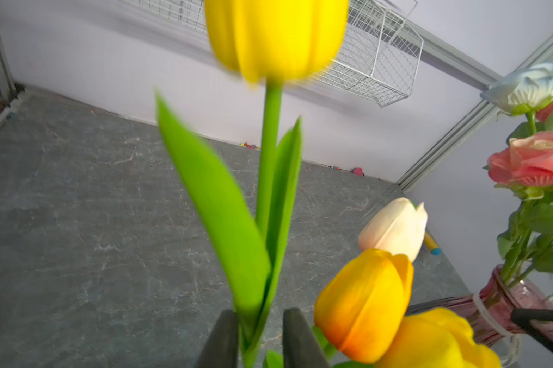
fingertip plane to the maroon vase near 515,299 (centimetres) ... 15.6
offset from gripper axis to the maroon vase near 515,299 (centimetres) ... right 34.6, then down 18.1
